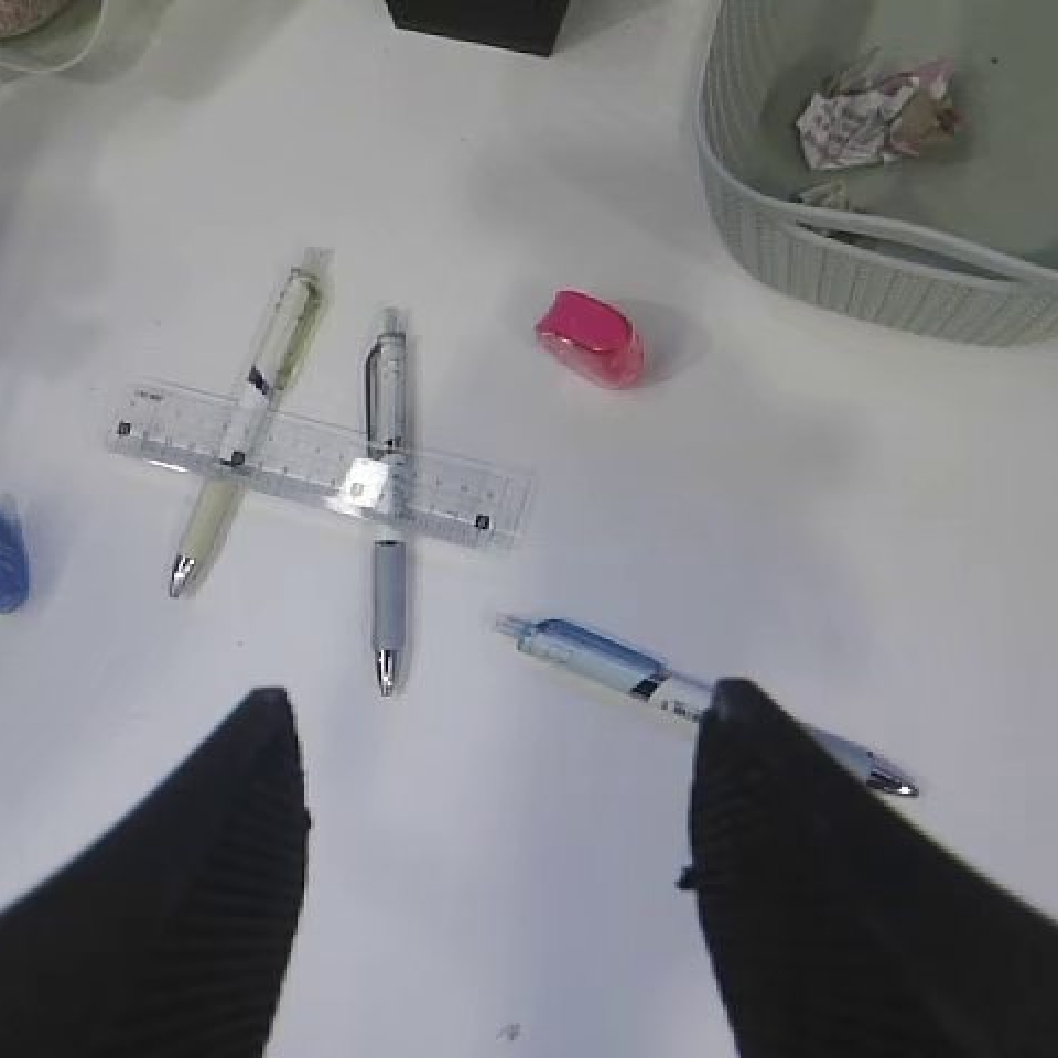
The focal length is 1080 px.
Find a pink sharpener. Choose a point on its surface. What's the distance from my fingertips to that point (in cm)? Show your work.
Where the fingertips would meet: pixel (490, 715), depth ≈ 12.1 cm
Pink sharpener: pixel (587, 331), depth ≈ 37.8 cm
Forward = object depth − fingertip depth = 37.8 − 12.1 = 25.7 cm
Right of the fingertips ≈ 3.1 cm
Down from the fingertips ≈ -8.0 cm
Straight-line distance = √(forward² + right² + down²) = √(25.7² + 3.1² + (-8.0)²) = 27.1 cm
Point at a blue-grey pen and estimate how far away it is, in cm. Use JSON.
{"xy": [580, 651], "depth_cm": 37.7}
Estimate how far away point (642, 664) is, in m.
0.37
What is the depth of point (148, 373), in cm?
44.4
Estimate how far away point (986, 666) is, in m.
0.36
